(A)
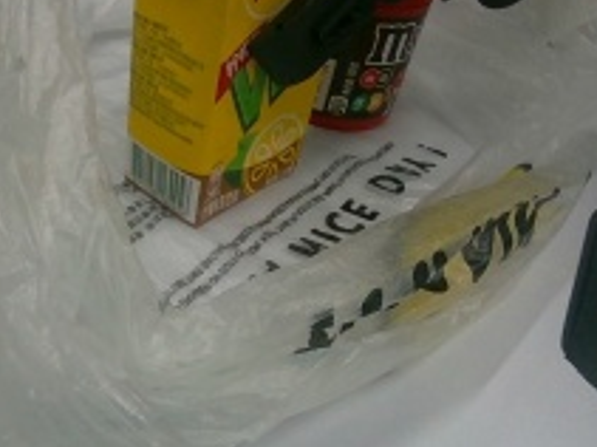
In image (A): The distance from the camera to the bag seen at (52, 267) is 13.7 cm.
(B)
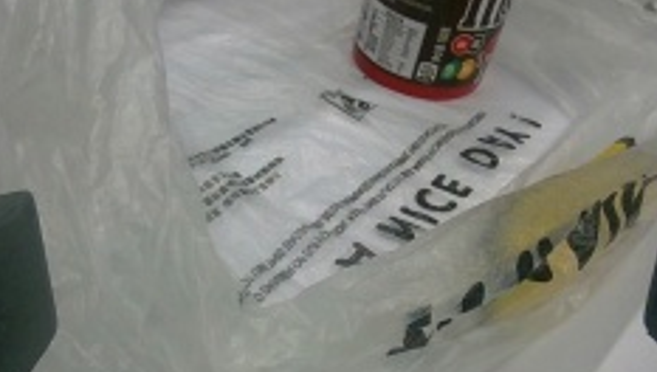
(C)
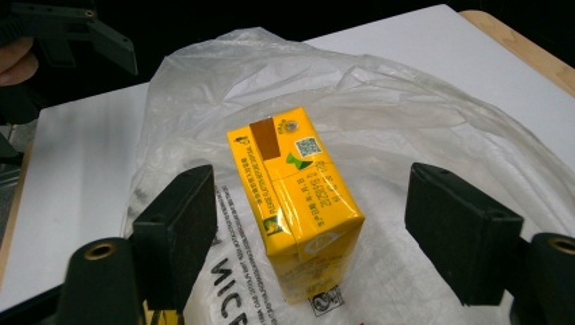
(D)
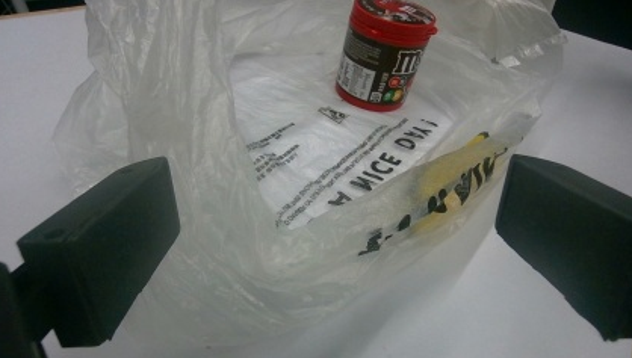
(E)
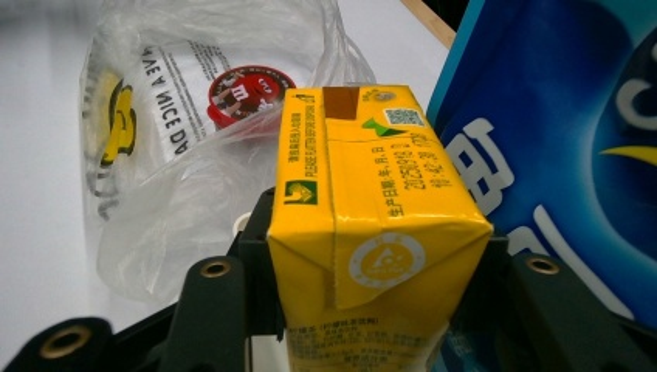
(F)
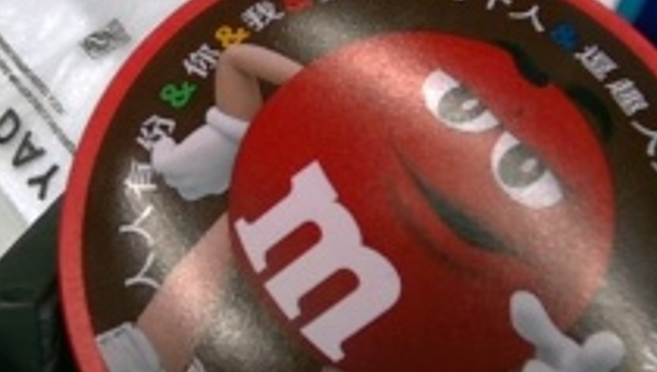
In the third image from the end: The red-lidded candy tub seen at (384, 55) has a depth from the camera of 24.3 cm.
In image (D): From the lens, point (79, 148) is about 18.4 cm away.
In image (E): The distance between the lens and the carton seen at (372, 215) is 6.5 cm.
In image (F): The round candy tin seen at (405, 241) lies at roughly 7.1 cm from the camera.
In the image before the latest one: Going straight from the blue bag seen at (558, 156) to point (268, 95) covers 19.0 cm.
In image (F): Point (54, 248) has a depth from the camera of 7.7 cm.
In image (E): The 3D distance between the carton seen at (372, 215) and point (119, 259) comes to 18.8 cm.
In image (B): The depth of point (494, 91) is 29.9 cm.
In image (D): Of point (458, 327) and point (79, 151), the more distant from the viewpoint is point (79, 151).
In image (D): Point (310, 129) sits 24.7 cm from the camera.
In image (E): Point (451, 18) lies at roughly 144.8 cm from the camera.
